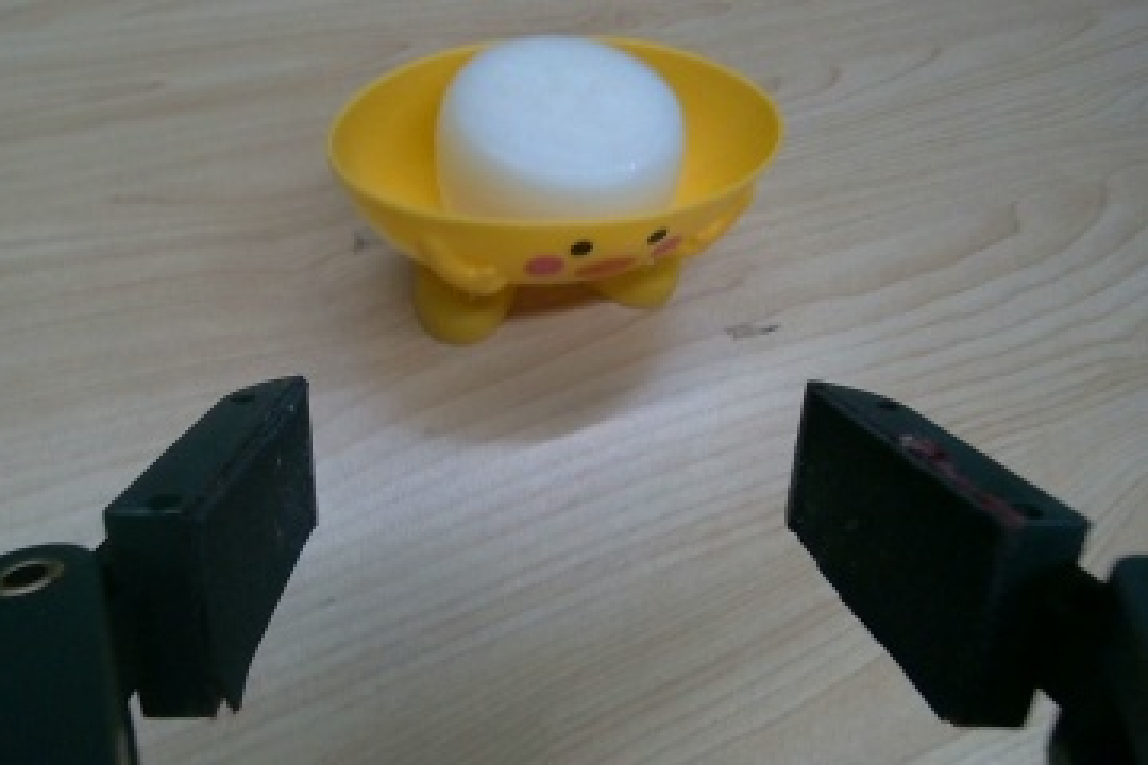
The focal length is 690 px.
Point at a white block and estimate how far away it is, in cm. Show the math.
Location: (559, 129)
Edge pixels: (438, 127), (684, 127)
Size in pixels = 684 - 438 = 246 px
Actual size ≈ 6.3 cm
Depth = focal length * actual size / size in pixels = 690 * 6.3 / 246 = 17.7 cm
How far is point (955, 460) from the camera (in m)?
0.074
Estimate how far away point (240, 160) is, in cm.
24.1
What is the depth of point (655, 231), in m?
0.174
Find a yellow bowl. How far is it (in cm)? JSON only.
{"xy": [719, 145], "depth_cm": 20.9}
